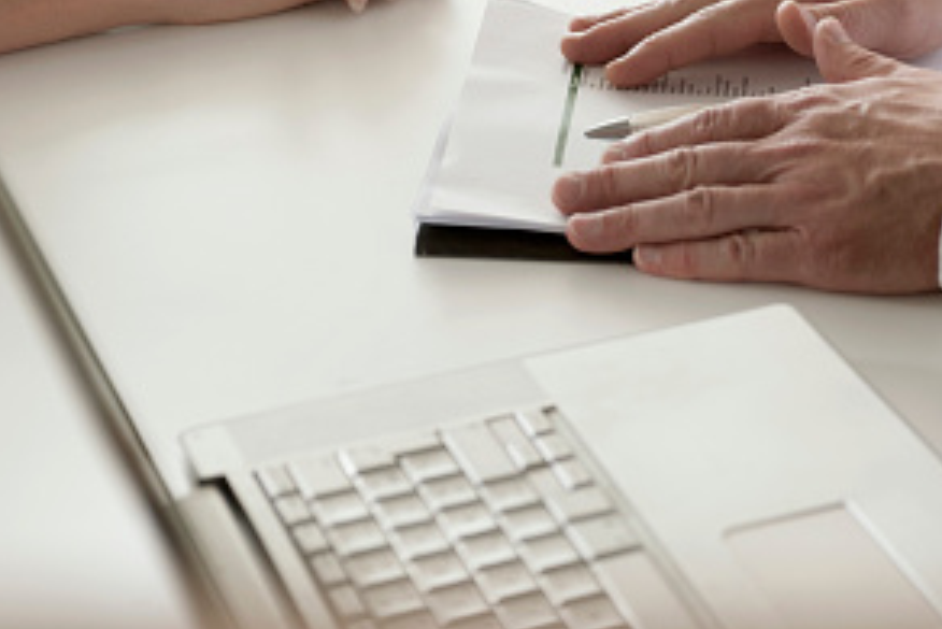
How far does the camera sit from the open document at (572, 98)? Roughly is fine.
approximately 119 centimetres
